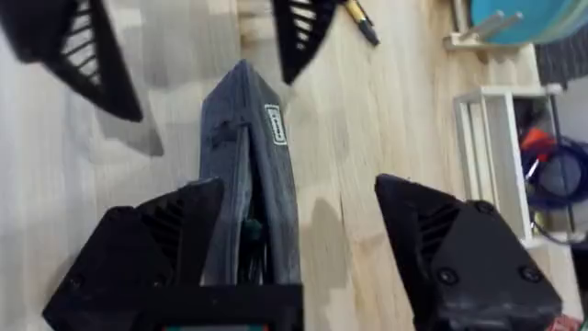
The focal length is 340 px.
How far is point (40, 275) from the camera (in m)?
0.273
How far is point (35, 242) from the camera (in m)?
0.274
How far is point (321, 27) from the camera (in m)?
0.208
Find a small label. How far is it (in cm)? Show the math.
Position in the image: (272, 109)
Edges: (271, 104), (281, 145)
Apparent span = √((281 − 271)² + (145 − 104)²) = 42 px
True span ≈ 3.5 cm
Depth = focal length × true span / apparent span = 340 × 3.5 / 42 = 28.3 cm
